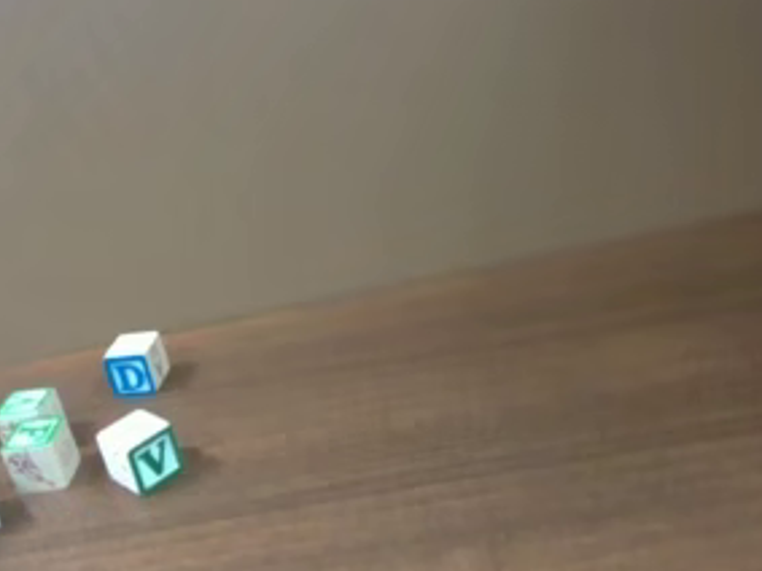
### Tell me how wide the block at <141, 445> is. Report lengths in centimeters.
3.7 centimeters or so.

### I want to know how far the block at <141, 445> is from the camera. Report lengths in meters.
Looks like 0.446 meters.

